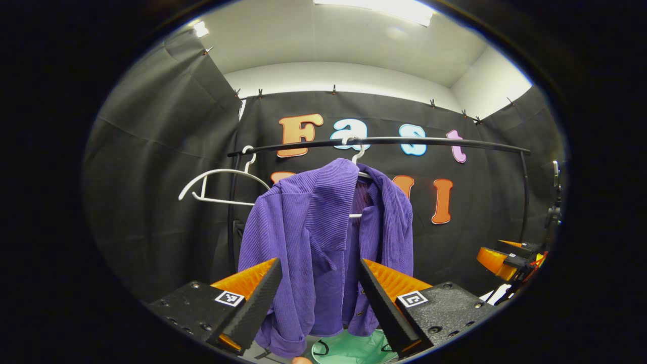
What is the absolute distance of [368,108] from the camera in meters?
0.927

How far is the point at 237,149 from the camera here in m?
0.938

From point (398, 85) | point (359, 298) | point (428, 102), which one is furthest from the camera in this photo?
point (398, 85)

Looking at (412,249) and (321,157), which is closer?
(412,249)

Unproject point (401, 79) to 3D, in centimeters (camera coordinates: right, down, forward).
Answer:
(107.7, -164.5, 157.4)

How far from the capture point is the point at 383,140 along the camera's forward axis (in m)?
0.318

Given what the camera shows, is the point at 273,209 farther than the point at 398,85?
No

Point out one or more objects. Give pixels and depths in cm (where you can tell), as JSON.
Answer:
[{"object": "white hanger", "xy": [354, 161]}, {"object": "purple shirt", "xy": [324, 242], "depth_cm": 25.1}, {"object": "black rail", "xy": [430, 142], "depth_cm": 28.2}, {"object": "green hamper", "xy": [354, 350]}]

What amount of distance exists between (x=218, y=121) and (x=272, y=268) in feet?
3.201

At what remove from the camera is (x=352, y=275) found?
1.025 ft

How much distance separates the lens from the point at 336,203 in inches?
9.97

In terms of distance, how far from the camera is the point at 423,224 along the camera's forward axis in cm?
74.8

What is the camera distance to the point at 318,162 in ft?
2.944

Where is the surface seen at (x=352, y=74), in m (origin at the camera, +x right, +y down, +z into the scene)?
(0.384, -1.637, 1.635)

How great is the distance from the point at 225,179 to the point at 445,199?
132.4 centimetres

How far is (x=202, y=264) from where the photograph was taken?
51.9cm

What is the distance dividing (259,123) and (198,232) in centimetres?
84.2

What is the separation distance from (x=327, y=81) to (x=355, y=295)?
7.195 ft
